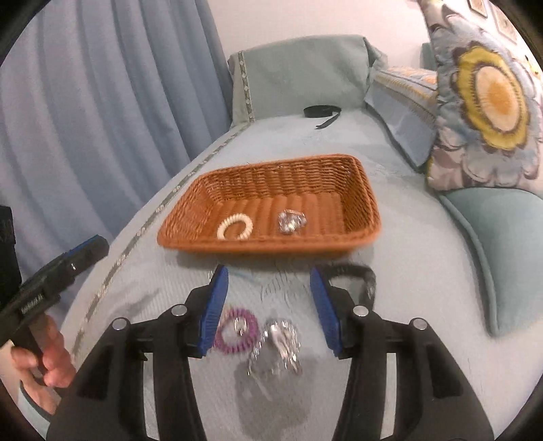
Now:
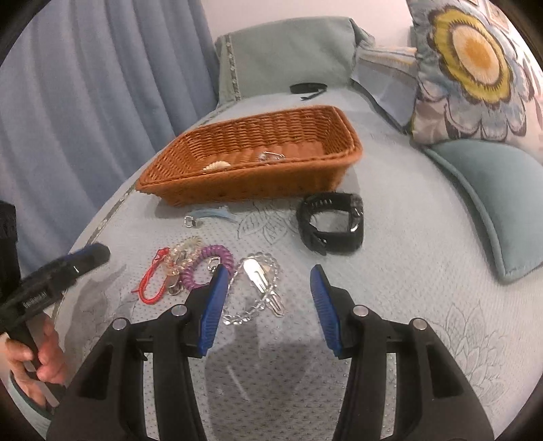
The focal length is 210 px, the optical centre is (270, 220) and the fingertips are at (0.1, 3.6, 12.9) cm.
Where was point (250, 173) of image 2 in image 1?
[275, 250]
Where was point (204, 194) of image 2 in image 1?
[227, 254]
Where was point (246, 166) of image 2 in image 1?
[270, 240]
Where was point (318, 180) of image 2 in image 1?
[337, 251]
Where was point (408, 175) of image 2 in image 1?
[421, 228]
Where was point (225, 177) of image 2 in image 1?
[249, 249]
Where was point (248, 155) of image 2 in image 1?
[268, 205]
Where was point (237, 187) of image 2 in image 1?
[259, 252]
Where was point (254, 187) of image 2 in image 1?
[275, 253]
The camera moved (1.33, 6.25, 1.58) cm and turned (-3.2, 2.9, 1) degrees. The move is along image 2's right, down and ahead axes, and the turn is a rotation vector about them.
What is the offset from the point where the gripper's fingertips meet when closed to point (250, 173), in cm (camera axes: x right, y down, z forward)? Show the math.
Same point in image 1: (275, 250)
Lens distortion: small
With the camera's turn undone = (275, 250) rotated by (3.2, -2.9, -1) degrees = (265, 238)
Disparity in y = 238 - 173 = 65 px
Pixels from centre = 238 - 220 = 18 px
Depth = (focal length × move down - pixels from centre × move ahead) / disparity = (210 × 6.25 - 18 × 1.58) / 65 = (1312.5 - 28.44) / 65 = 1284.06 / 65 = 19.8 cm
Right of the camera = (x - centre x) × depth / focal length = (250 - 270) × 19.8 / 210 = -1.9 cm
Down from the camera = (y - centre y) × depth / focal length = (173 - 220) × 19.8 / 210 = -4.4 cm
From the fingertips = (right, down, depth) - fingertips = (-1.9, -4.4, 19.8) - (0.1, 3.6, 12.9) = (-2.0, -8.0, 6.9) cm
If I closed now, would that point be between the fingertips? no
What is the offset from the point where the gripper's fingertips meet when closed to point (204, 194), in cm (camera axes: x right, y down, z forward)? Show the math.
Same point in image 1: (227, 254)
Lens distortion: small
With the camera's turn undone = (227, 254) rotated by (3.2, -2.9, -1) degrees = (217, 243)
Disparity in y = 243 - 194 = 49 px
Pixels from centre = 243 - 220 = 23 px
Depth = (focal length × move down - pixels from centre × move ahead) / disparity = (210 × 6.25 - 23 × 1.58) / 49 = (1312.5 - 36.34) / 49 = 1276.16 / 49 = 26.0 cm
Right of the camera ≈ -8.5 cm
Down from the camera ≈ -3.3 cm
From the fingertips = (right, down, depth) - fingertips = (-8.5, -3.3, 26.0) - (0.1, 3.6, 12.9) = (-8.6, -6.9, 13.1) cm
If I closed now, would that point be between the fingertips? no
